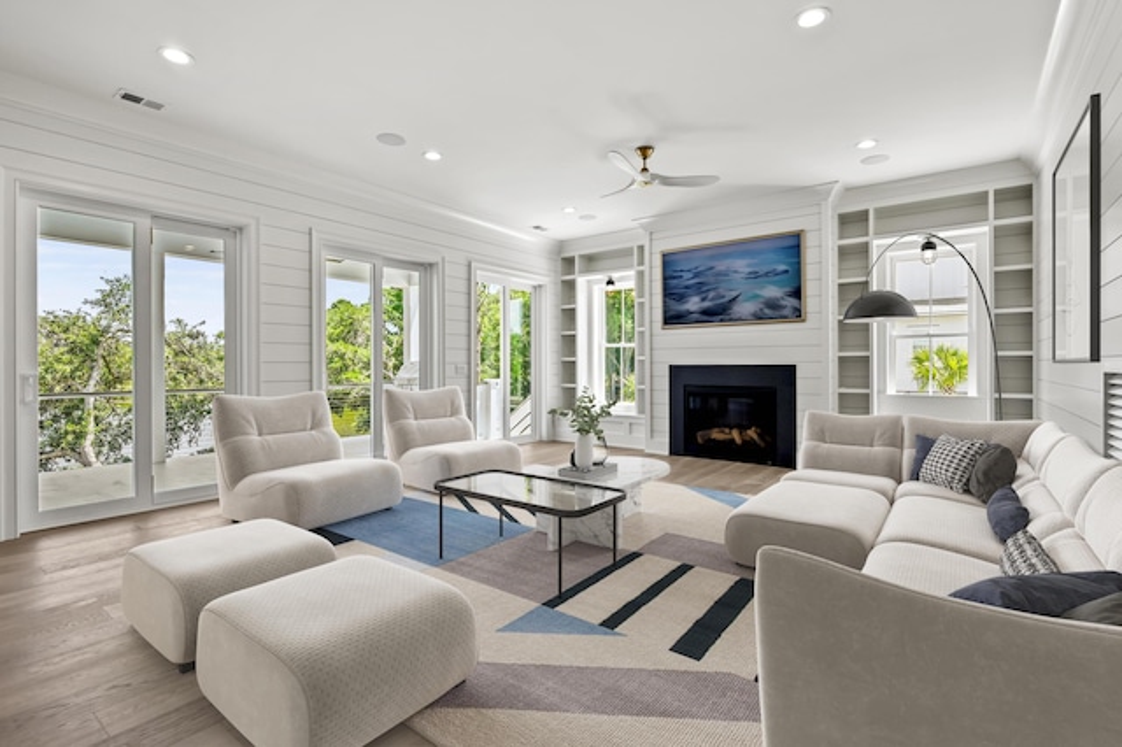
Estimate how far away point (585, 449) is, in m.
3.730
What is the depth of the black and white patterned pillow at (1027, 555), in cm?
175.5
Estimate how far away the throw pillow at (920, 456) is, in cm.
335.0
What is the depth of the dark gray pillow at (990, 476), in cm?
281.2
